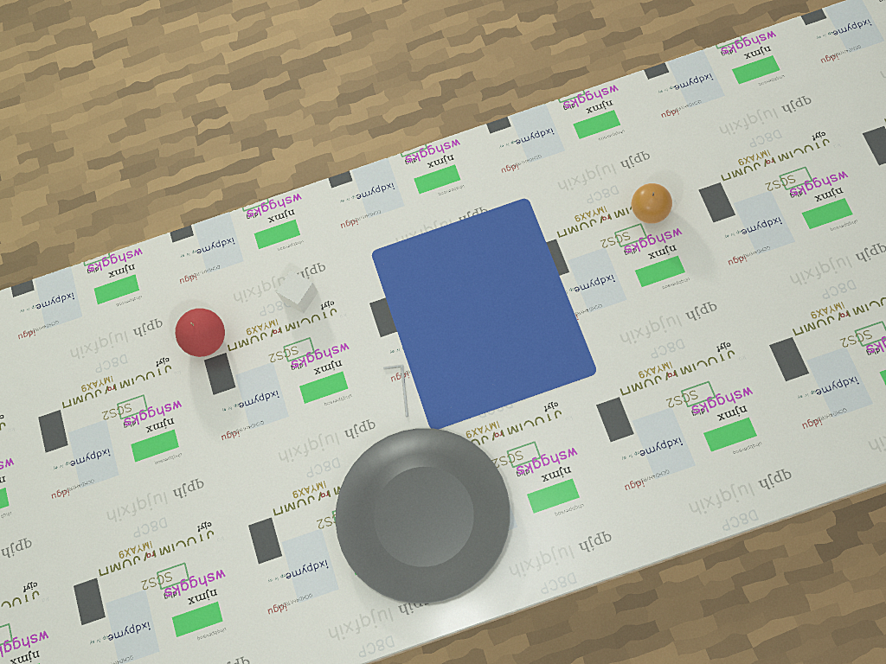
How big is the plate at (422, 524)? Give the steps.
True size ≈ 26.4 cm
Opposite edges: (422, 428), (422, 603)
Size in pixels = 603 - 428 = 175 px
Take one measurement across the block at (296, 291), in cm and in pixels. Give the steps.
True size ≈ 5.4 cm
Opposite edges: (283, 282), (311, 301)
Size in pixels = sqrt((311 - 283)^2 + (301 - 282)^2) = 34 px
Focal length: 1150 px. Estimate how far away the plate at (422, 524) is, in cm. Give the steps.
Depth = focal length * true size / size in pixels = 1150 * 26.4 / 175 = 173.5 cm
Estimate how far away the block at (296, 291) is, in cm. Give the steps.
Depth = focal length * true size / size in pixels = 1150 * 5.4 / 34 = 182.6 cm
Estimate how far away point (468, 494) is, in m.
1.750
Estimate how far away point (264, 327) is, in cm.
187.8
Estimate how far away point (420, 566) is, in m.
1.723
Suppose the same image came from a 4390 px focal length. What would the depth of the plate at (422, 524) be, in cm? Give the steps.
Depth = focal length * true size / size in pixels = 4390 * 26.4 / 175 = 662.3 cm
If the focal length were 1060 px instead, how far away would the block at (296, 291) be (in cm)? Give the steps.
Depth = focal length * true size / size in pixels = 1060 * 5.4 / 34 = 168.4 cm
